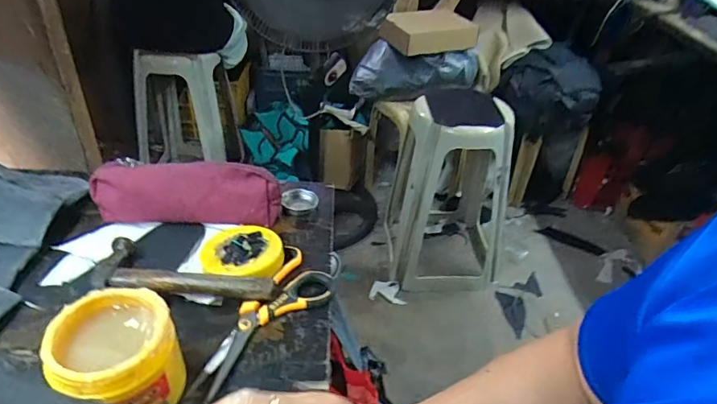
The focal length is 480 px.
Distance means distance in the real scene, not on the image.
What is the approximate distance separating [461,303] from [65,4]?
6.677 ft

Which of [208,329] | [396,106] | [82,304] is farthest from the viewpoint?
[396,106]

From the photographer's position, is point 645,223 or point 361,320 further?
point 645,223

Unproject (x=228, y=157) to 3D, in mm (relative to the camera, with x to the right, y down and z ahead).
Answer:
(-586, -201, 2161)

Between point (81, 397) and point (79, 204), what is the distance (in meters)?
0.338

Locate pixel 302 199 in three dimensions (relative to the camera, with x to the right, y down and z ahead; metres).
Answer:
(-0.077, -0.003, 0.662)

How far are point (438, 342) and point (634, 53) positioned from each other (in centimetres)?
109.7

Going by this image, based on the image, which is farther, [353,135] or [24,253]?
[353,135]

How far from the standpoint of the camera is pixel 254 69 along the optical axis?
2.034m

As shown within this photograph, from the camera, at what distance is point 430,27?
1.426 metres

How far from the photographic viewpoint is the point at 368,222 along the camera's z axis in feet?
5.813

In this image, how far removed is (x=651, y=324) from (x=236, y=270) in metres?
0.381

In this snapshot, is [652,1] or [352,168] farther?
[352,168]

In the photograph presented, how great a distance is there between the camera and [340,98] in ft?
5.576

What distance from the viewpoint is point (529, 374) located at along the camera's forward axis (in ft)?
1.235

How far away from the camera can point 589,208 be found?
5.873 ft

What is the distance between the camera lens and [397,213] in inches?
66.43

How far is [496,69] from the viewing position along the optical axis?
1630 mm

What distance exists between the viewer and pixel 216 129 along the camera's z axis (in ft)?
6.414

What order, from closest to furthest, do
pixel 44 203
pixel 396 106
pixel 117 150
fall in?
1. pixel 44 203
2. pixel 396 106
3. pixel 117 150

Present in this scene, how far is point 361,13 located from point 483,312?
123.1 cm

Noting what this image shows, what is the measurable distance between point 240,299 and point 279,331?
5.3 centimetres

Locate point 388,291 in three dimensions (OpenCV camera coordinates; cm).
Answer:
(9.2, 27.9, 149.3)
